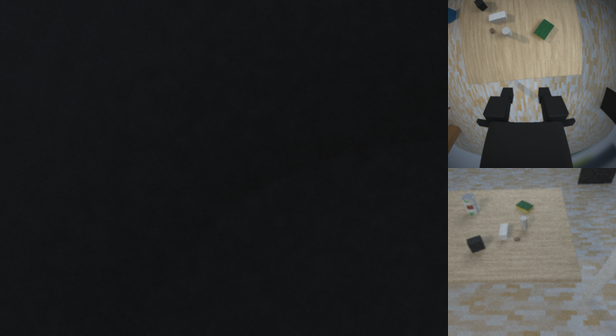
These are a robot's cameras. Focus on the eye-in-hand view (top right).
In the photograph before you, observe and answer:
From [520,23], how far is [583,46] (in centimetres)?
122.5

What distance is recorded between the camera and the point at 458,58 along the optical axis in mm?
1013

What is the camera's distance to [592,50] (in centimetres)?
113.0

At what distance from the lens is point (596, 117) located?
70.46 inches

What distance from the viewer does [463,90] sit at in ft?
4.086

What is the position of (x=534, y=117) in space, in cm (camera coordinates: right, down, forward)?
(6.2, 65.5, 154.7)

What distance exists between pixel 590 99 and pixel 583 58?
0.914m

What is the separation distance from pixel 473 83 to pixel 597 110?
8.495ft

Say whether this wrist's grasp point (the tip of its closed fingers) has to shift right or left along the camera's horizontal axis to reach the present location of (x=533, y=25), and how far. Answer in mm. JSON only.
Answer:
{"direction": "right", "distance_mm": 23}

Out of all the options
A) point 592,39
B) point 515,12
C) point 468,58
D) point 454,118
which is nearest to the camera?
point 515,12

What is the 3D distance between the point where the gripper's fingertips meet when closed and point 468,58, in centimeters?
48.1

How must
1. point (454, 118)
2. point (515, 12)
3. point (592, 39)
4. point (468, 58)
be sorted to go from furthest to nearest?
point (454, 118) > point (592, 39) > point (468, 58) > point (515, 12)

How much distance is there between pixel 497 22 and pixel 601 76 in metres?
1.922

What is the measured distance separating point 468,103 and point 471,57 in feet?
4.874

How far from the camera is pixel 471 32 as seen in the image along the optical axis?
0.331m

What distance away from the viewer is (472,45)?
362mm

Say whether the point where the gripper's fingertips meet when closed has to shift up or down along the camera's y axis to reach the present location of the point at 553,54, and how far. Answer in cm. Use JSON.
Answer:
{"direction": "up", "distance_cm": 17.0}

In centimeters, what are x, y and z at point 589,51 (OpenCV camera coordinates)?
(101.0, -55.8, 113.9)

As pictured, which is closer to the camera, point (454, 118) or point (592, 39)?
point (592, 39)

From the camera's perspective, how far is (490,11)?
0.986 feet

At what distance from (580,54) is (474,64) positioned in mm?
642

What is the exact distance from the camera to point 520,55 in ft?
1.353

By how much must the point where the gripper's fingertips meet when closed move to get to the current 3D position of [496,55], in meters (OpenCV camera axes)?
(-0.180, -0.167, 0.270)

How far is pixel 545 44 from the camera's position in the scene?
40.0 cm

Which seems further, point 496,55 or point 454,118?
point 454,118

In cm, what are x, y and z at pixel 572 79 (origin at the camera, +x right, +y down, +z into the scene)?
(69.9, -7.0, 130.8)
